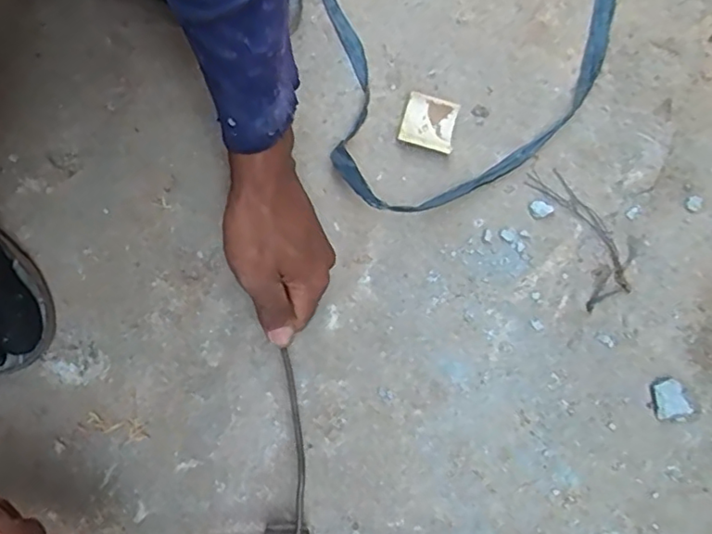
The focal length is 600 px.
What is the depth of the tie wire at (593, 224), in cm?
50.6
